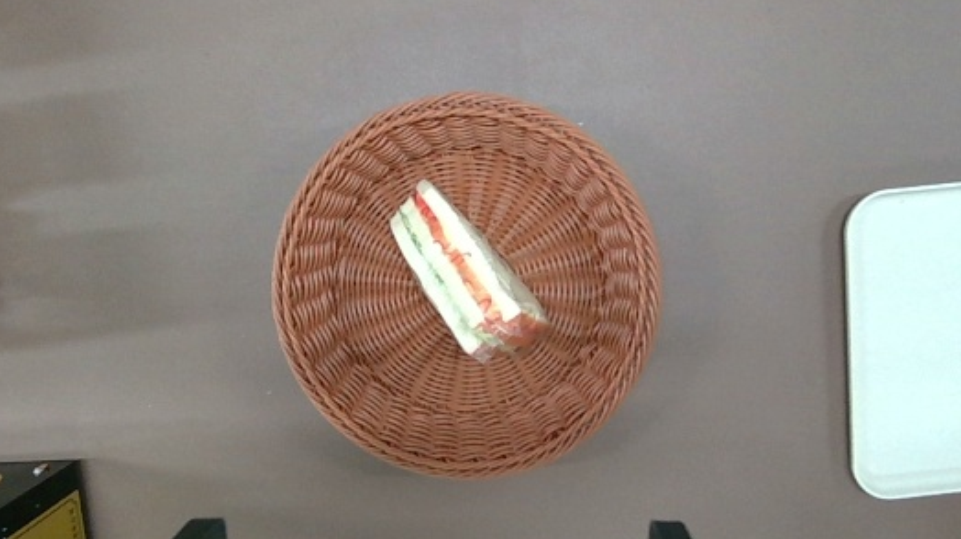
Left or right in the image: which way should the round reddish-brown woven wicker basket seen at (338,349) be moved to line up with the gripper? right
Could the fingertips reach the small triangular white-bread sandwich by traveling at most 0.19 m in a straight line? no
